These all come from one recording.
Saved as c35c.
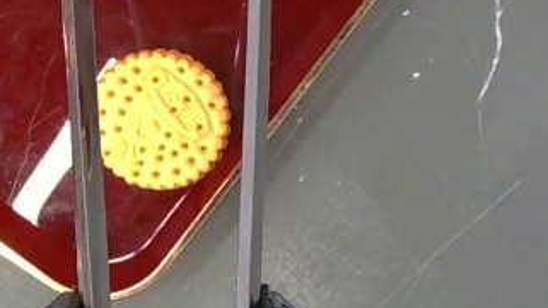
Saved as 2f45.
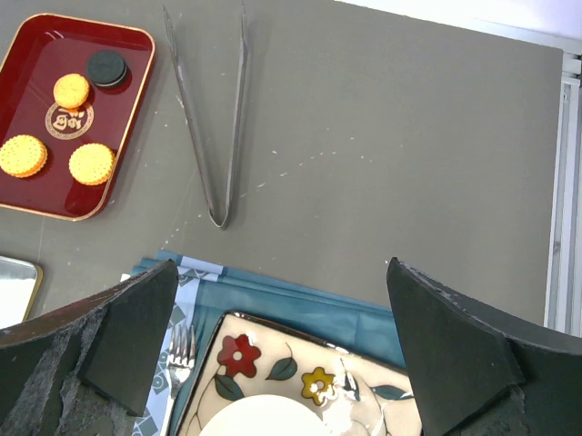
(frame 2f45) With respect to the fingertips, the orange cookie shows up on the left side of the frame.
